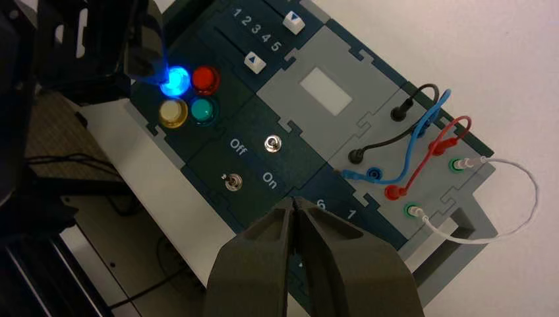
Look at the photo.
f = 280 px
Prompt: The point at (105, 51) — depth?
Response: 163 mm

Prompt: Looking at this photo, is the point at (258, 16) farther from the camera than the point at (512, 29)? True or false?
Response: false

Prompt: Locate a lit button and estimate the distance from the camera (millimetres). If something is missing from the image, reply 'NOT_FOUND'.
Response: (174, 81), 289 mm

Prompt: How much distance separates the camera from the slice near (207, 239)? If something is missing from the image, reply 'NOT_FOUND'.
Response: NOT_FOUND

